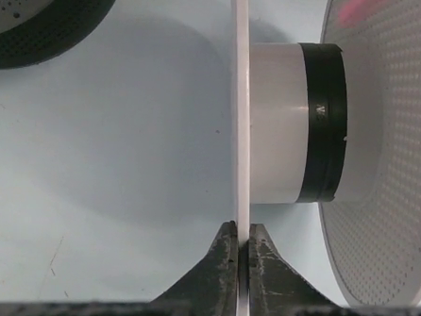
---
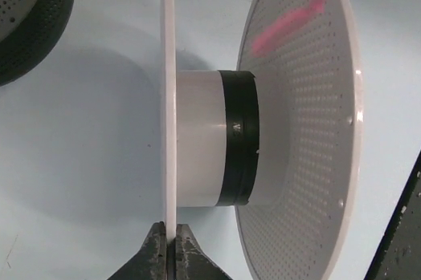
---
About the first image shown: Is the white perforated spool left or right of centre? right
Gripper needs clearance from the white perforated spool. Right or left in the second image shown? left
